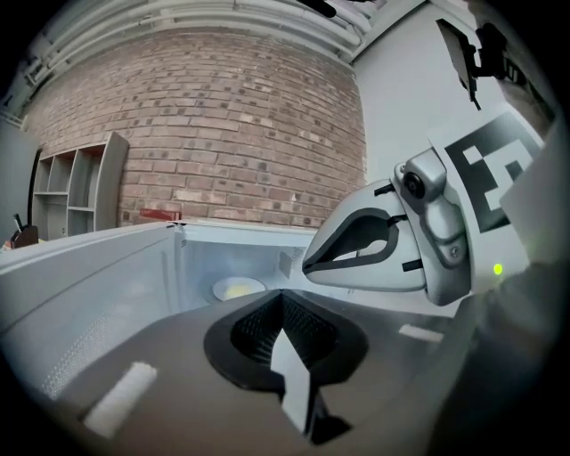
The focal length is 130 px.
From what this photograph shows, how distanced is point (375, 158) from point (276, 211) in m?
0.740

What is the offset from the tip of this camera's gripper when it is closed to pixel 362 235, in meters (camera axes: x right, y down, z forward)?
(0.076, -0.043, 0.019)

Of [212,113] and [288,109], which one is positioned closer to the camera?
[212,113]

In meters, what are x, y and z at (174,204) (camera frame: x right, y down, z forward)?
(-0.455, -0.088, 0.469)

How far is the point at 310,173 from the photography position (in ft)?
2.177

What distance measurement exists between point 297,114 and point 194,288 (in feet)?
2.988

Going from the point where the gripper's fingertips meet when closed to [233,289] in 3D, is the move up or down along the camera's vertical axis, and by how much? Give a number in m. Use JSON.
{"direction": "down", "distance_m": 0.134}

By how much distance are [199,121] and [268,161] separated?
0.380 m

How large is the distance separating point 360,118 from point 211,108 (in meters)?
1.003

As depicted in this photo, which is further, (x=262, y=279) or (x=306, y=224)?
(x=306, y=224)

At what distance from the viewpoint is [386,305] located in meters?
0.411

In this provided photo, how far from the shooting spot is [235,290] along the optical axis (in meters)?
0.355

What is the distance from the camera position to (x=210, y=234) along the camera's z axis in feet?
0.785

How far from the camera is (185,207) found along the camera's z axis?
488mm

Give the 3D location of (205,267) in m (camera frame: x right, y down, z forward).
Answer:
(-0.295, 0.161, 0.458)

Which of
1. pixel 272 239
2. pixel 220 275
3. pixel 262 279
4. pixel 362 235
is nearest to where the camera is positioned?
pixel 362 235

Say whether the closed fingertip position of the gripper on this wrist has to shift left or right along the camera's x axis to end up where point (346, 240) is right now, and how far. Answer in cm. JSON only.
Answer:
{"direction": "right", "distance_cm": 5.6}

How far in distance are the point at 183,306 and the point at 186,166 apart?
531 millimetres

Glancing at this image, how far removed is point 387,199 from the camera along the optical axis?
0.091 m

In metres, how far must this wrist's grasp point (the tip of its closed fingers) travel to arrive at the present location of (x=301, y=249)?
0.254

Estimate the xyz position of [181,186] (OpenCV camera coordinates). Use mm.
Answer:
(-425, -163, 473)

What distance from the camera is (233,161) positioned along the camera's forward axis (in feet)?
1.766

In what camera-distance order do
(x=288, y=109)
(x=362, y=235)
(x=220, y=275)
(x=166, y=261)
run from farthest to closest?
1. (x=288, y=109)
2. (x=220, y=275)
3. (x=166, y=261)
4. (x=362, y=235)

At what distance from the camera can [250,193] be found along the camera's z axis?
0.576 meters

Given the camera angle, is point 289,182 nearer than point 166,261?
No

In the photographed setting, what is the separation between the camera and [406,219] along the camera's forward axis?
8.0cm

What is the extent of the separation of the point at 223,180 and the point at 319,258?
550 millimetres
